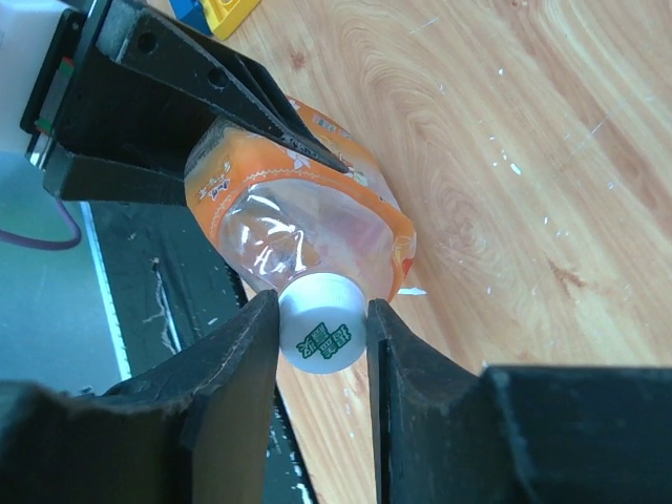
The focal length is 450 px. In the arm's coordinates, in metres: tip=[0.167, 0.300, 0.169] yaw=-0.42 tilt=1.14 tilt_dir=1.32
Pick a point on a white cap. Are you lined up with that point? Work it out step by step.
White cap: pixel (321, 299)
Where the gripper would land, going straight down: (322, 303)
Offset right in the image ≈ 0.004 m
Offset up in the image ≈ -0.001 m
Image right, in the arm's axes = (cos(yaw), sin(yaw)) = (cos(-0.42), sin(-0.42)) = (0.913, -0.408)
Image up, in the arm's axes = (-sin(yaw), cos(yaw)) = (0.408, 0.913)
Move = offset right × image right + offset up × image up = 0.004 × (0.913, -0.408) + (-0.001) × (0.408, 0.913) = (0.003, -0.003) m
Target = tip + move = (0.167, 0.300) + (0.003, -0.003) = (0.170, 0.297) m
Length of the move = √(0.003² + (-0.003)²) = 0.004 m
Lined up (within 0.02 m)? 0.004 < 0.02, so yes
